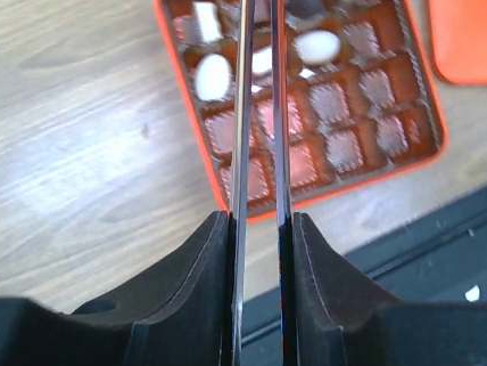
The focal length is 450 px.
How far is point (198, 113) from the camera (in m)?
0.329
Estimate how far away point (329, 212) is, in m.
0.388
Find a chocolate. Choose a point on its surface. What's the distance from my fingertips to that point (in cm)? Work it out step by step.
Where the fingertips would meet: at (260, 224), depth: about 14.9 cm
Chocolate: at (211, 78), depth: about 35.0 cm
Forward = object depth - fingertip depth = 35.0 - 14.9 = 20.1 cm
Right of the fingertips: about -4.7 cm
Down from the fingertips: about -9.0 cm
Straight-line distance = sqrt(forward^2 + right^2 + down^2) = sqrt(20.1^2 + (-4.7)^2 + (-9.0)^2) = 22.5 cm
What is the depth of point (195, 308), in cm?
8.5
